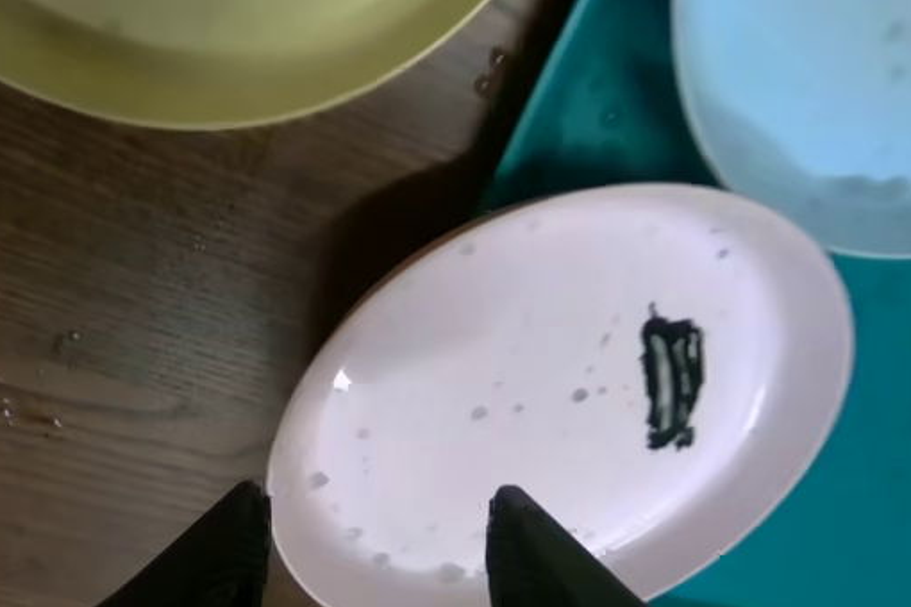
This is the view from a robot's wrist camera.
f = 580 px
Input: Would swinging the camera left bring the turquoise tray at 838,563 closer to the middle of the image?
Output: no
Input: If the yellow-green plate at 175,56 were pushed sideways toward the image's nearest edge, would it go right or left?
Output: left
